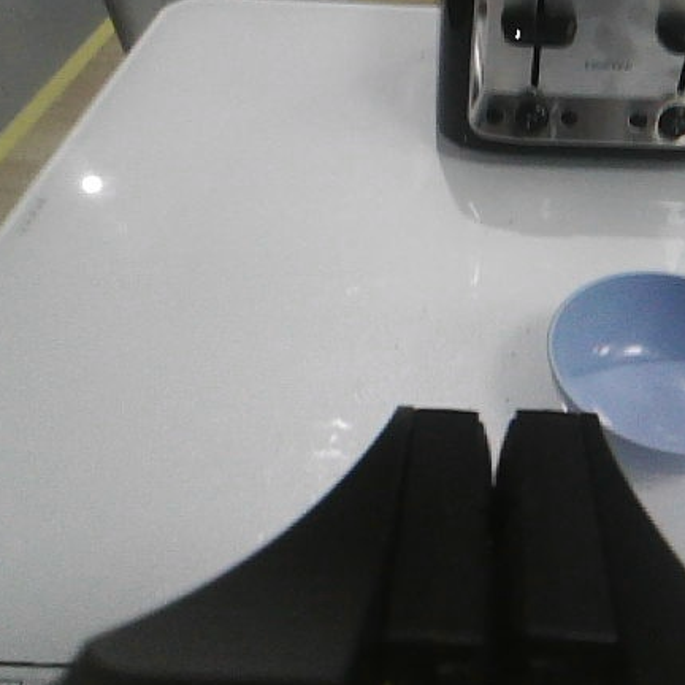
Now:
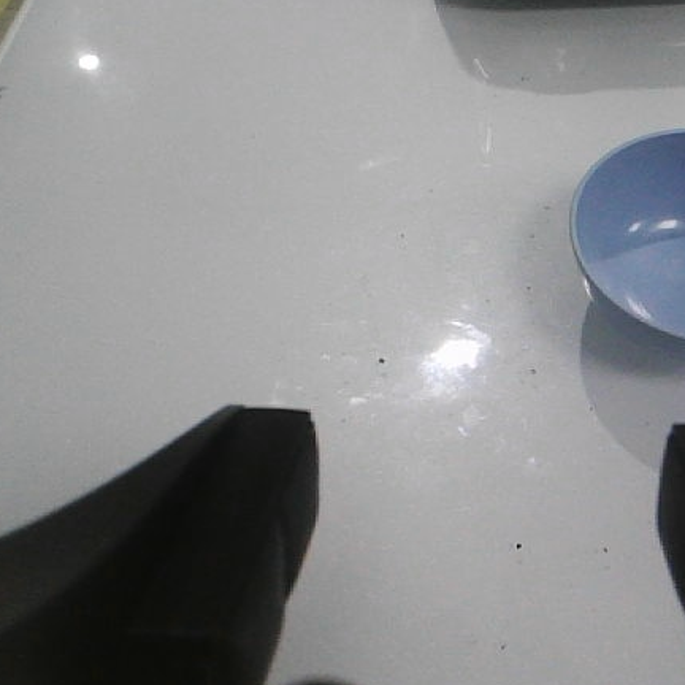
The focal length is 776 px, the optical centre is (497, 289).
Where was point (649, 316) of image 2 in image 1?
[613, 427]
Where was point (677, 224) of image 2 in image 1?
[642, 351]
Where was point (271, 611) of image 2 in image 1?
on the gripper
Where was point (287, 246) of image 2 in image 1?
[292, 351]
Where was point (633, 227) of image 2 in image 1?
[603, 351]
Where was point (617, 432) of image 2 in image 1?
hidden
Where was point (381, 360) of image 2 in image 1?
hidden
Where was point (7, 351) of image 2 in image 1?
[25, 429]
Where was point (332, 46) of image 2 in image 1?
[346, 184]
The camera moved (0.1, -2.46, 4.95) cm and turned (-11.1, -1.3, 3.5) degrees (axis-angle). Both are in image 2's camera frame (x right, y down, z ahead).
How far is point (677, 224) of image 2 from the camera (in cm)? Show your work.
Match in image 1: (642, 351)
Lens distortion: small
With the camera's turn undone = (642, 351) rotated by (11.1, 1.3, -3.5) degrees = (660, 191)
Disparity in y = 191 - 224 = -33 px
Pixels from centre = 191 - 289 = -98 px
Depth = (focal length × move down - pixels from centre × move ahead) / disparity = (776 × (-2.46) - (-98) × 4.95) / (-33) = (-1908.96 - (-485.1)) / (-33) = -1423.86 / (-33) = 43.1 cm
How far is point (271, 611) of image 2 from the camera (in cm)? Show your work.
Match in image 1: it moves with the camera, so can't triangulate
Estimated depth ≈ 9.0 cm
